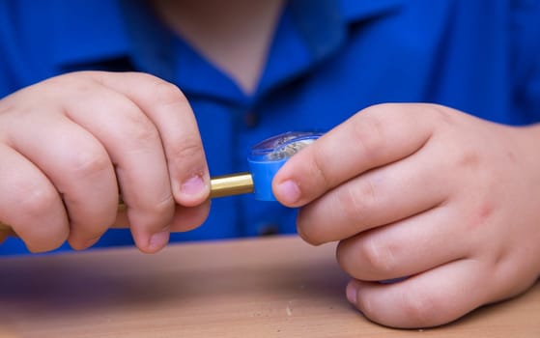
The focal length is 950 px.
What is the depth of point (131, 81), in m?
0.310
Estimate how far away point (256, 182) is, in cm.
29.8
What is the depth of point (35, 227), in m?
0.290
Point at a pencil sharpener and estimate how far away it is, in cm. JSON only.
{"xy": [274, 158], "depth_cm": 29.8}
